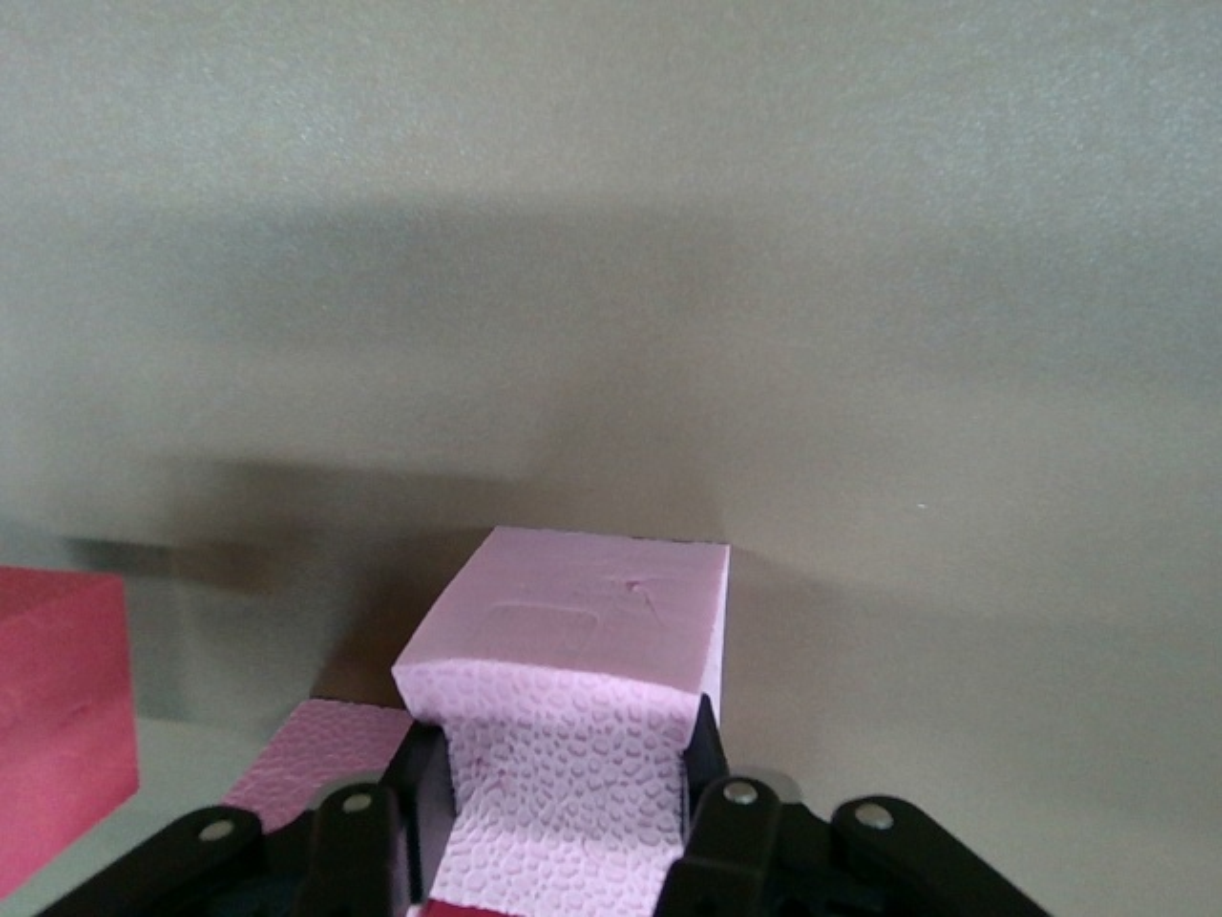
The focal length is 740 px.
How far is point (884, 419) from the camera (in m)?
0.16
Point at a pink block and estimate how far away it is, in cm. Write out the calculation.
Position in the image: (65, 667)
Endpoints: (68, 574), (68, 845)
Size in pixels = 845 - 574 = 271 px
True size: about 6.3 cm
Depth = focal length * true size / size in pixels = 740 * 6.3 / 271 = 17.2 cm
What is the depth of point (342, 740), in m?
0.20
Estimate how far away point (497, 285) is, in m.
0.17
